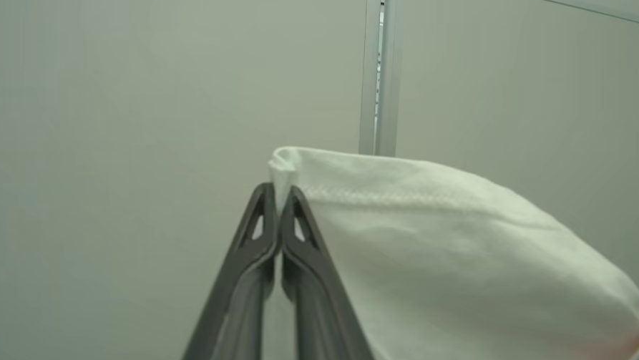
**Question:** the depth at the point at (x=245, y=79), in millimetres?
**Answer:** Around 601mm

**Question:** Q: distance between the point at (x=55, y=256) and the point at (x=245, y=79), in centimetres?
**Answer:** Around 41.9cm

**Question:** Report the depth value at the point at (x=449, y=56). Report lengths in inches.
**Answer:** Around 32.6in

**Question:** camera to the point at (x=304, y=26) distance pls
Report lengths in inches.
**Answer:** Around 25.3in

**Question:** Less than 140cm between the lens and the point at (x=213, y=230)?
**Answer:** Yes

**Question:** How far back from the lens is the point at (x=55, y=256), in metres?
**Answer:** Around 0.479m

